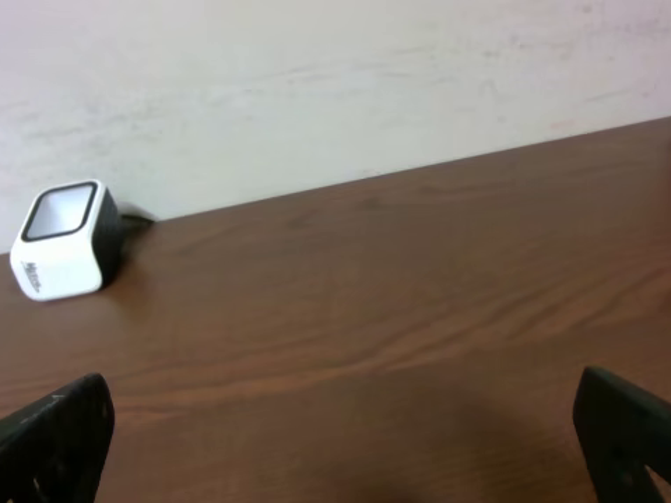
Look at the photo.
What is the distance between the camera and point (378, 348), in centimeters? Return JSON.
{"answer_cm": 34.0}
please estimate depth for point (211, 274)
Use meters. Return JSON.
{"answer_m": 0.477}
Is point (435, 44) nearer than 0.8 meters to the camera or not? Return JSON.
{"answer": true}
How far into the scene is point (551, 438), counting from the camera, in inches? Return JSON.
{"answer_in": 9.9}
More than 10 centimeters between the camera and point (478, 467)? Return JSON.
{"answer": true}
